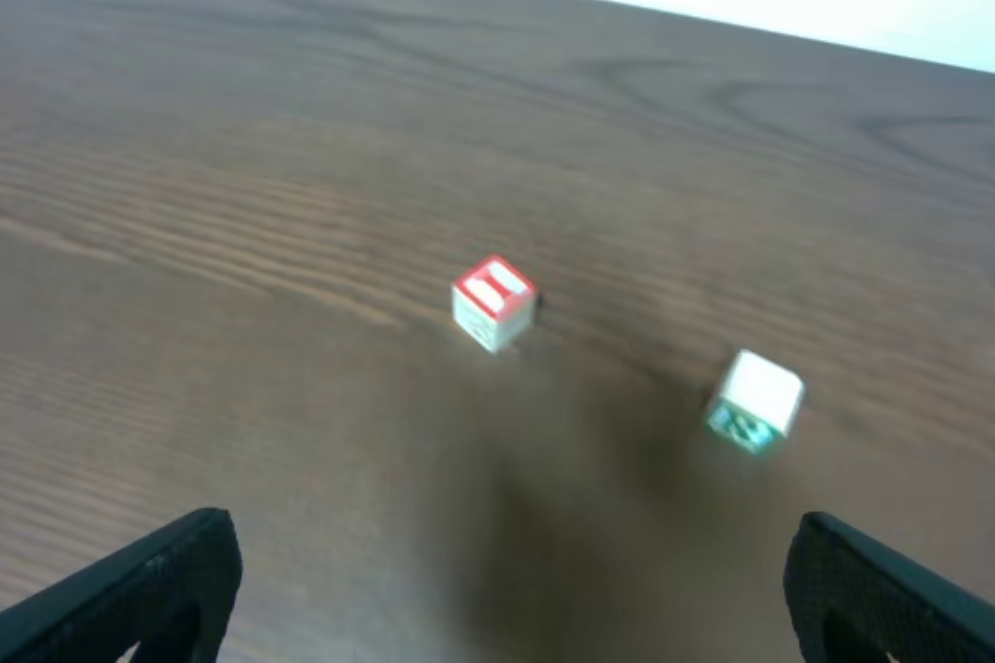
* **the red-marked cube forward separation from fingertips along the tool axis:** 0.196 m
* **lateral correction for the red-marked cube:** Left by 0.007 m
